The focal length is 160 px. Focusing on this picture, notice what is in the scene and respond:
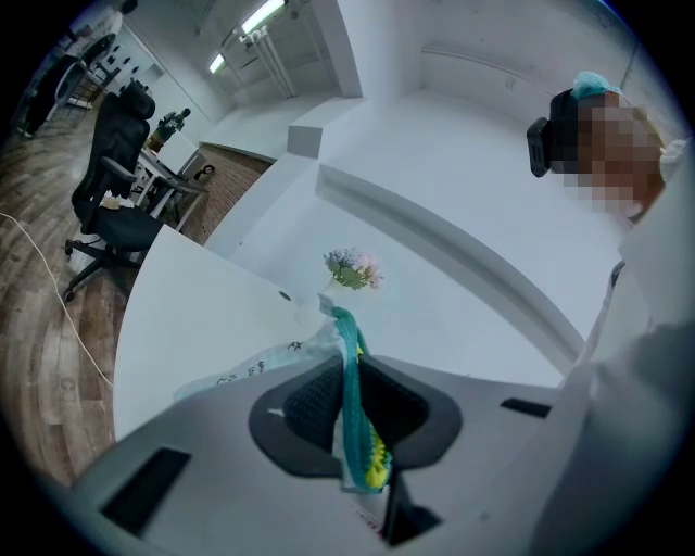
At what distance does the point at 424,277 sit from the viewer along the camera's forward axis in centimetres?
73.6

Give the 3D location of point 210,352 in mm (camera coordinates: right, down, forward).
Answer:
(-209, 117, 191)

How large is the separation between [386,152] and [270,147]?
50.57 inches

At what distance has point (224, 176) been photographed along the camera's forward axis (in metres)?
1.763

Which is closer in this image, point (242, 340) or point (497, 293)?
point (242, 340)

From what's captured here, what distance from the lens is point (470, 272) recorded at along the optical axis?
0.676m

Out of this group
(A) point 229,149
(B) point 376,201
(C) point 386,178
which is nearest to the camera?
(C) point 386,178

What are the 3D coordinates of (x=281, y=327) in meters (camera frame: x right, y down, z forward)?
(-0.190, 0.150, 0.439)

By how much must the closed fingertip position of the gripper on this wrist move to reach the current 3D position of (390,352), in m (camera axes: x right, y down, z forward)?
(0.181, 0.292, 0.570)

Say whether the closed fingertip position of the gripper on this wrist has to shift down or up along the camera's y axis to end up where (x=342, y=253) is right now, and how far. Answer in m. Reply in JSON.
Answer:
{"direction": "up", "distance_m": 0.122}

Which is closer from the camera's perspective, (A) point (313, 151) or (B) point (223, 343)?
(B) point (223, 343)

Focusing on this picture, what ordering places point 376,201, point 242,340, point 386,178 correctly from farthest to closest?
point 376,201
point 386,178
point 242,340

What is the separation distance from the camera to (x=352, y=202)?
984 millimetres

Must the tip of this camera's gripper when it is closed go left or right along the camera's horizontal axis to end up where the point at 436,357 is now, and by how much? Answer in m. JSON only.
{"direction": "right", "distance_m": 0.373}

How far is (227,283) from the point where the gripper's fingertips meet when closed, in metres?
0.457

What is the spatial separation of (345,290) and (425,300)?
386 mm

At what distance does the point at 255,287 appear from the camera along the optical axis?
54.2cm

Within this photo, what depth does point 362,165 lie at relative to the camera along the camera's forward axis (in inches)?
34.05

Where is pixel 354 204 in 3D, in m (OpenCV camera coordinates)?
(0.041, -0.442, 0.974)

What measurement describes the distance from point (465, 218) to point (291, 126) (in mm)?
1328

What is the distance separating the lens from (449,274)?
70.5cm

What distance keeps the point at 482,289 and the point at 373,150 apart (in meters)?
1.012

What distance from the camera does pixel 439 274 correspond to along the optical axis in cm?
72.0

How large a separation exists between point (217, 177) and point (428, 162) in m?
2.720

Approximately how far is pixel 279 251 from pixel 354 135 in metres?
1.003

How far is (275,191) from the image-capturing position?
958mm

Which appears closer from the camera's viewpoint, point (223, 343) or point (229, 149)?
point (223, 343)
